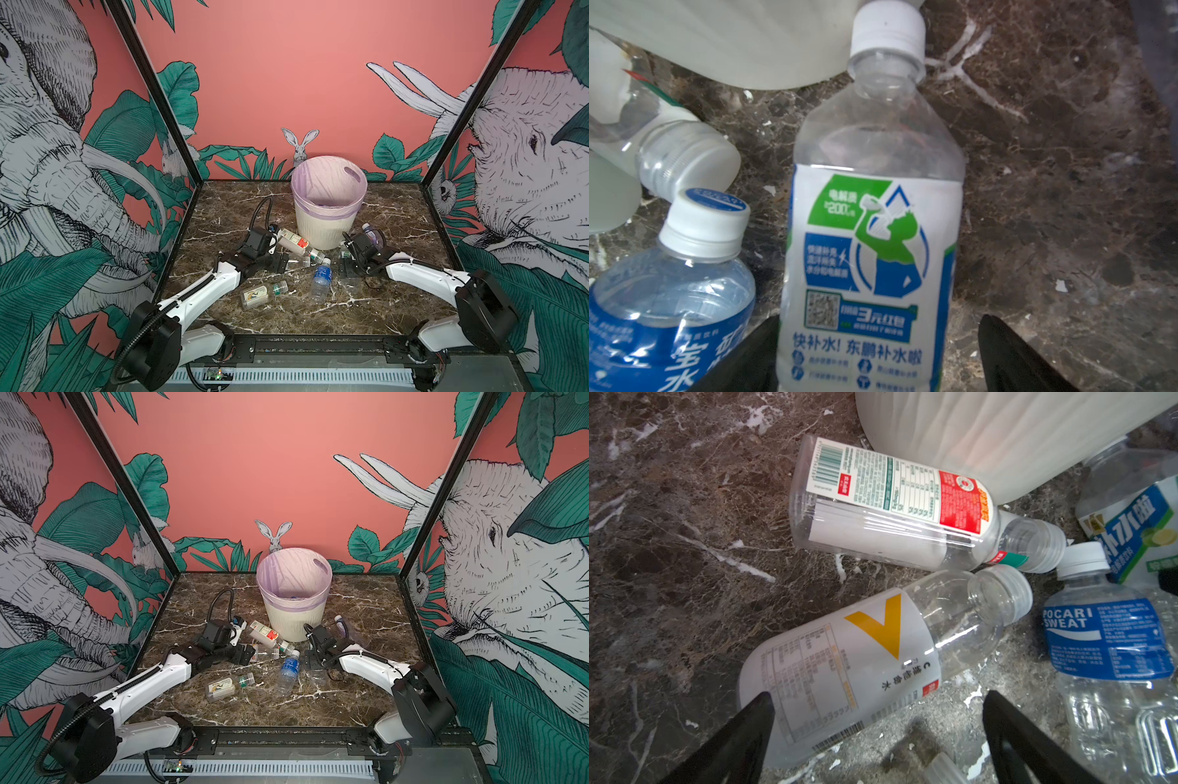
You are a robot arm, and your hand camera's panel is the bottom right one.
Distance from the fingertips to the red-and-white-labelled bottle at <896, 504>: 98 millimeters.
